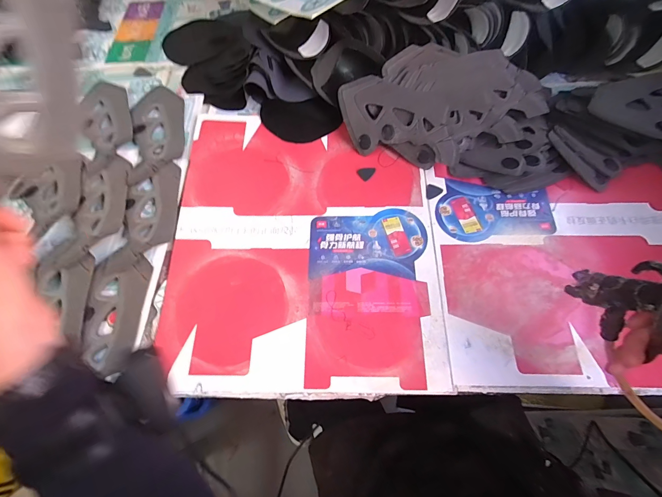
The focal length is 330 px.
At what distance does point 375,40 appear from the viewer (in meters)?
0.586

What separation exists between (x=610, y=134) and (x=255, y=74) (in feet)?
1.975

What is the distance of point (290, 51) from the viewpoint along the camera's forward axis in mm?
599

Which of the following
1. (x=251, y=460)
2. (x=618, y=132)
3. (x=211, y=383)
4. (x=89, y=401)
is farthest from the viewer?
(x=251, y=460)

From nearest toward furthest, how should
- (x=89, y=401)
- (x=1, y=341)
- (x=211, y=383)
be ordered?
1. (x=1, y=341)
2. (x=89, y=401)
3. (x=211, y=383)

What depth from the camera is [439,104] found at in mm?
535

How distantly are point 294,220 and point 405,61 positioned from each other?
0.326 meters

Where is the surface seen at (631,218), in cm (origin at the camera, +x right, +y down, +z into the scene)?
(46.8, -4.6, 51.3)

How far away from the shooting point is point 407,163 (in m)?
0.553

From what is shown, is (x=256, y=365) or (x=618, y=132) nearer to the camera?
(x=256, y=365)

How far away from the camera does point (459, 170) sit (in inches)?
21.53

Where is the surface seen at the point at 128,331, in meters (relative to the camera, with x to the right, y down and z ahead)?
(-0.271, 0.111, 0.441)

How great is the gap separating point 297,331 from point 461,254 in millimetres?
260

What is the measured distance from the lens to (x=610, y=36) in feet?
1.928

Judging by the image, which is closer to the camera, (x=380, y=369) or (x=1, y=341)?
(x=1, y=341)

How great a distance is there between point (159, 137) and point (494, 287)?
606mm

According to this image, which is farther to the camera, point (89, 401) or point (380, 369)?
point (380, 369)

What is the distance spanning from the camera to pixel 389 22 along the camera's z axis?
578mm

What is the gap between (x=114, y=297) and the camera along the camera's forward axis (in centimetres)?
46.4

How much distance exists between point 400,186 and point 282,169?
20.0 centimetres

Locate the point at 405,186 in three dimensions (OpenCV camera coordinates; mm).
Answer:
(123, -101, 543)

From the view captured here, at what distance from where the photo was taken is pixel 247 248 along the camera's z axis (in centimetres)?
49.6

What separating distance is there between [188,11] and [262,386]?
0.844m
